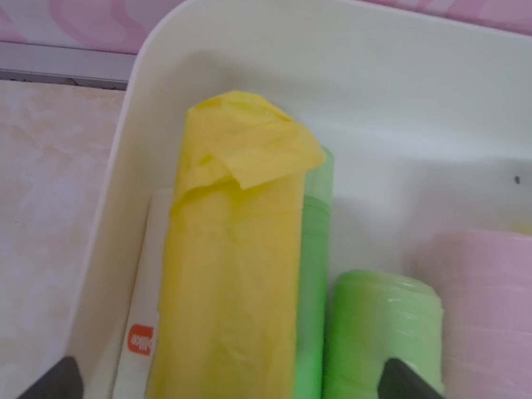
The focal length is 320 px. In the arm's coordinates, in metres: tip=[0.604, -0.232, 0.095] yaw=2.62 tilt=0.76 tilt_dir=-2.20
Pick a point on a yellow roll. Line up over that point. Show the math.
Yellow roll: at (219, 394)
Spot straight below the gripper: (230, 374)
Gap right in the picture ≈ -0.004 m
Gap up in the picture ≈ -0.003 m
Picture right, in the arm's axes = (cos(yaw), sin(yaw)) = (cos(2.62), sin(2.62)) = (-0.867, 0.498)
Picture up, in the arm's axes = (-sin(yaw), cos(yaw)) = (-0.498, -0.867)
Move = gap right × picture right + gap up × picture up = -0.004 × (-0.867, 0.498) + (-0.003) × (-0.498, -0.867) = (0.005, 0.001) m
Goal = tip + move = (0.604, -0.232) + (0.005, 0.001) = (0.609, -0.231) m
Distance to move = √(0.005² + 0.001²) = 0.005 m
Lined up already (within 0.02 m)? 0.005 < 0.02, so yes
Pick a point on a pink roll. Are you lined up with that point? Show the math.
Pink roll: at (494, 273)
Spot straight below the gripper: (230, 374)
Gap right in the picture ≈ 0.122 m
Gap up in the picture ≈ 0.030 m
Picture right, in the arm's axes = (cos(yaw), sin(yaw)) = (cos(2.62), sin(2.62)) = (-0.867, 0.498)
Picture up, in the arm's axes = (-sin(yaw), cos(yaw)) = (-0.498, -0.867)
Move = gap right × picture right + gap up × picture up = 0.122 × (-0.867, 0.498) + 0.030 × (-0.498, -0.867) = (-0.121, 0.035) m
Goal = tip + move = (0.604, -0.232) + (-0.121, 0.035) = (0.483, -0.197) m
Distance to move = √((-0.121)² + 0.035²) = 0.126 m
Lined up (within 0.02 m)? 0.126 ≥ 0.02, so no
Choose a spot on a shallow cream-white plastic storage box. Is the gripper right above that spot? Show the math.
Shallow cream-white plastic storage box: at (478, 127)
Spot straight below the gripper: (230, 374)
Gap right in the picture ≈ 0.144 m
Gap up in the picture ≈ 0.105 m
Picture right, in the arm's axes = (cos(yaw), sin(yaw)) = (cos(2.62), sin(2.62)) = (-0.867, 0.498)
Picture up, in the arm's axes = (-sin(yaw), cos(yaw)) = (-0.498, -0.867)
Move = gap right × picture right + gap up × picture up = 0.144 × (-0.867, 0.498) + 0.105 × (-0.498, -0.867) = (-0.177, -0.019) m
Goal = tip + move = (0.604, -0.232) + (-0.177, -0.019) = (0.427, -0.251) m
Distance to move = √((-0.177)² + (-0.019)²) = 0.178 m
Lined up (within 0.02 m)? 0.178 ≥ 0.02, so no
